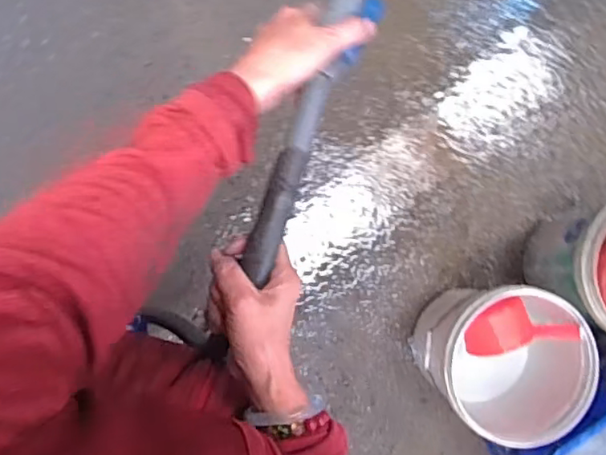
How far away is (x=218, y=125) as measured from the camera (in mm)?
394

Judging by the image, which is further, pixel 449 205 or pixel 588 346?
pixel 449 205

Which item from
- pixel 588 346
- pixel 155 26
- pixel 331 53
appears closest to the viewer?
pixel 331 53

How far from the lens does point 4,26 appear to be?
1.420 metres

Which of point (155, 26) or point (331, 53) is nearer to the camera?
point (331, 53)

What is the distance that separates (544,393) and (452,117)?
2.382ft

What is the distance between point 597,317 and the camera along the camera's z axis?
1202mm

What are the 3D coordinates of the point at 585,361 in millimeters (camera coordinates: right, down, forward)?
(604, 287, 1227)

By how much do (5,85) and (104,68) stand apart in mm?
231

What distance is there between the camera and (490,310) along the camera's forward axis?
1.226 m

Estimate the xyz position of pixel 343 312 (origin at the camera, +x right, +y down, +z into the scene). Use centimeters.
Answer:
(10.3, 21.7, 149.6)

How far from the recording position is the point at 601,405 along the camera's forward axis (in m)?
1.257

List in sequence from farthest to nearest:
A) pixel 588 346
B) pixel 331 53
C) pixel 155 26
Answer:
pixel 155 26 → pixel 588 346 → pixel 331 53

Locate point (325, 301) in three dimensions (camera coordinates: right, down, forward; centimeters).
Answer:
(5.7, 18.7, 148.4)

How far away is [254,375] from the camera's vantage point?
429 millimetres

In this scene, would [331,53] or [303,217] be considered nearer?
[331,53]

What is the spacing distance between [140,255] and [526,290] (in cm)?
102.4

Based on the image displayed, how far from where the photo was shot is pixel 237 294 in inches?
16.94

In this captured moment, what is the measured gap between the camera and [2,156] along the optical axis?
144.7 cm

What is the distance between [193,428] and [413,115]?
1.313 meters

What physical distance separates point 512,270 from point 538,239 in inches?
4.31

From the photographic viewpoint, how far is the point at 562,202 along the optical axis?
1.573 m

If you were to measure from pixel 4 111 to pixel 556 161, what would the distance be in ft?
4.555
